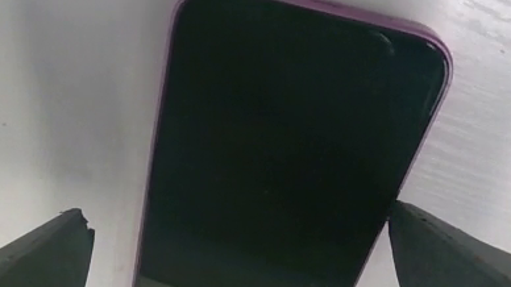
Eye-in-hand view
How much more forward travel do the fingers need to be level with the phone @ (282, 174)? 7 mm.
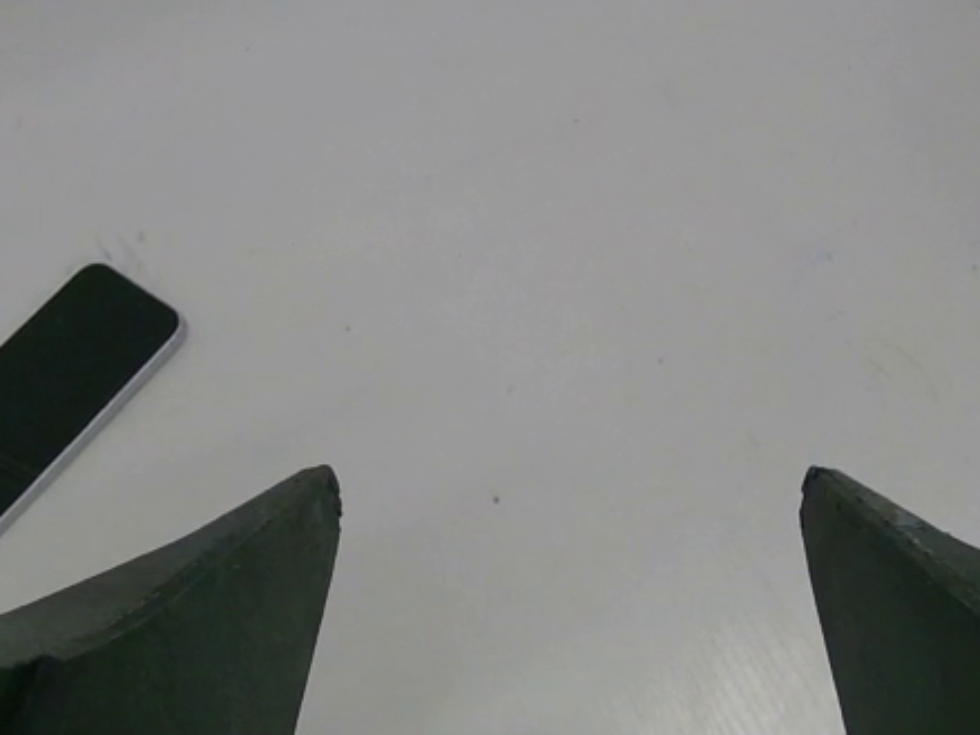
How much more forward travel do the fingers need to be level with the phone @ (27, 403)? 177 mm.
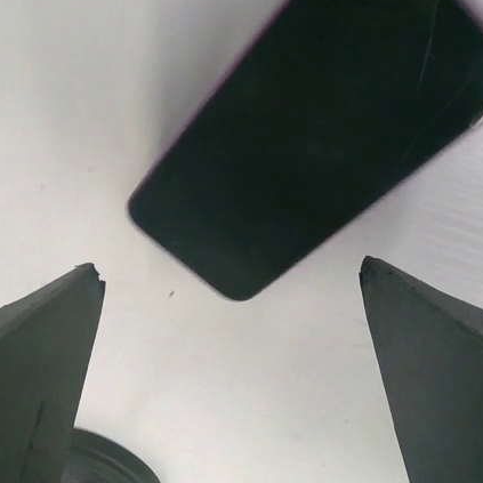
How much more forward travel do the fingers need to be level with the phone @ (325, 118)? 43 mm.
